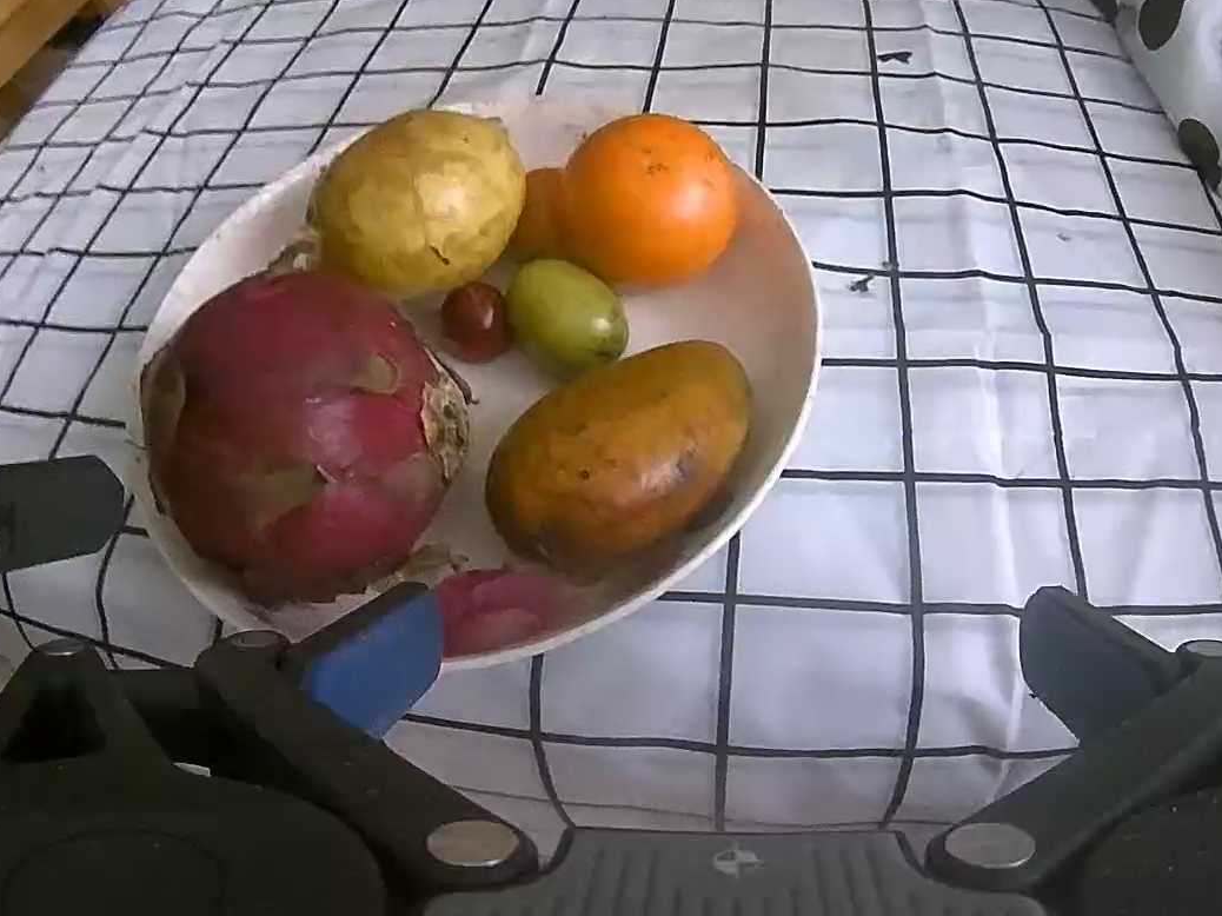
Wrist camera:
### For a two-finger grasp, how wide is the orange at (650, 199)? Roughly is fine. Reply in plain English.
The width across the orange at (650, 199) works out to 2 inches.

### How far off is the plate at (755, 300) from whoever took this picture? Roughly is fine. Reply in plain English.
The distance from the camera to the plate at (755, 300) is 10 inches.

